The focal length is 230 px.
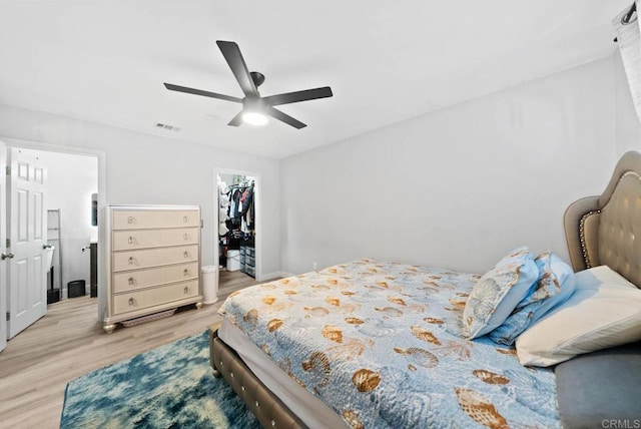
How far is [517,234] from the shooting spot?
2090 mm

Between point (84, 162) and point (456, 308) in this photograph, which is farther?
point (84, 162)

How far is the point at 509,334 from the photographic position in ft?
3.22

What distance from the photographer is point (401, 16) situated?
137cm

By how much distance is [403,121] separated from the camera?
2816 millimetres

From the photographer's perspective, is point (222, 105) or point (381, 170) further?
point (381, 170)

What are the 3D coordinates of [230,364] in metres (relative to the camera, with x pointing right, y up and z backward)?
(-0.58, -0.97, -1.51)

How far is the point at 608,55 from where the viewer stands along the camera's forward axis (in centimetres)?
173

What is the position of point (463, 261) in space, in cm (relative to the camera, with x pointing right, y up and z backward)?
(146, -48, -238)

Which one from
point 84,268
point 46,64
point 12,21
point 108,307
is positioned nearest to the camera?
point 12,21

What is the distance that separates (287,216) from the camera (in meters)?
4.42

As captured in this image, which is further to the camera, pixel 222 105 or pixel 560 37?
pixel 222 105

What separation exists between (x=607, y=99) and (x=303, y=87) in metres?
2.32

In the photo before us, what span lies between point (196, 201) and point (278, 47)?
266cm

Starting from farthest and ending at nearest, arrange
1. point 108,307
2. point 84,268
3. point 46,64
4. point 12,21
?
point 84,268 → point 108,307 → point 46,64 → point 12,21

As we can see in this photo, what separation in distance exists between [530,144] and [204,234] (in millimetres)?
4027

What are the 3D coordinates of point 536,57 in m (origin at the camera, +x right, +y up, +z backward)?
(1.62, 1.18, -1.75)

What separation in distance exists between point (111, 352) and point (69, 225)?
9.34 ft

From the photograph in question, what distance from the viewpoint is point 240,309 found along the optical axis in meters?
1.48

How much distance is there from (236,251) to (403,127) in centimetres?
410

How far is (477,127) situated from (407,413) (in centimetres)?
250

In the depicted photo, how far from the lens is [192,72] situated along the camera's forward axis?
184 cm

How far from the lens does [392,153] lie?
2.93 metres
